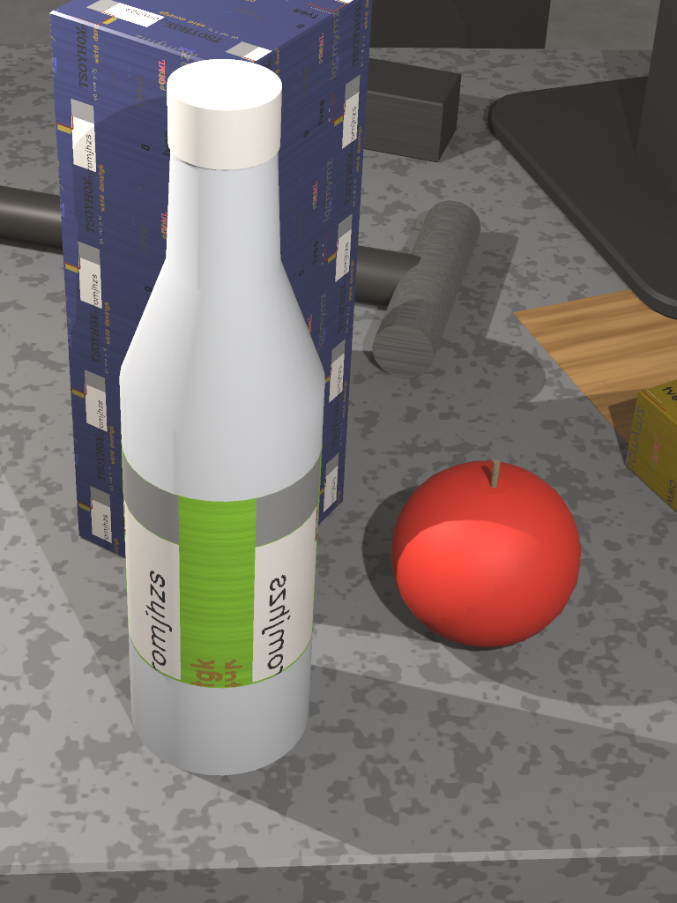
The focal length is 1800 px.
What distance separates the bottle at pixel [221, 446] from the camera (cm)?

50.5cm

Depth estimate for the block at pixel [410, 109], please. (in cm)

91.0cm

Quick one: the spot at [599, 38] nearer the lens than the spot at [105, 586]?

No

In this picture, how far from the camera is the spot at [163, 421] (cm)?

50.6cm

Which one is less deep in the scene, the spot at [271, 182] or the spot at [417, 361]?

The spot at [271, 182]

